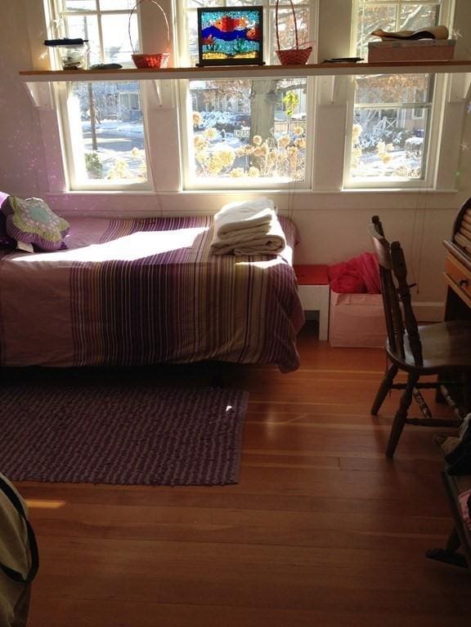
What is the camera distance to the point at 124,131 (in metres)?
3.39

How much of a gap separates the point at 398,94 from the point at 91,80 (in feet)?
5.36

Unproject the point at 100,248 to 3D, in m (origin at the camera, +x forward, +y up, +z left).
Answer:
(2.88, 0.32, 0.66)

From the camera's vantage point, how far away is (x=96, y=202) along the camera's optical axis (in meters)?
3.43

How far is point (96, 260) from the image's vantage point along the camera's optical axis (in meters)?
2.67

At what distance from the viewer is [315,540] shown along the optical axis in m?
1.83

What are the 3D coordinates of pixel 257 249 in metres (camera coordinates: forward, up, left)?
(2.70, 0.29, -0.10)

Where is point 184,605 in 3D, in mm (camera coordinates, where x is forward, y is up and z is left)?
(1606, -797, 139)

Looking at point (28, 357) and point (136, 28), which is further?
point (136, 28)

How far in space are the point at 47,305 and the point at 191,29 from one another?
5.57 ft

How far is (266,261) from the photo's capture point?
2607 millimetres

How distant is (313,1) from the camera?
3.05 meters

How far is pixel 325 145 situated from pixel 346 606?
2398mm

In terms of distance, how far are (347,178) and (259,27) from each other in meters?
0.93

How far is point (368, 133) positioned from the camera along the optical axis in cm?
329

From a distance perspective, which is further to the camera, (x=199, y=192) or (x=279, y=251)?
(x=199, y=192)

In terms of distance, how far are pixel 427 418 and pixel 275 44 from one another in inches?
83.9

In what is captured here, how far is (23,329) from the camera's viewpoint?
2637mm

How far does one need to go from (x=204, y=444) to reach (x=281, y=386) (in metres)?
0.60

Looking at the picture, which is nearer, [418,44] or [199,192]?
[418,44]

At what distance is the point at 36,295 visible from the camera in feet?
8.54
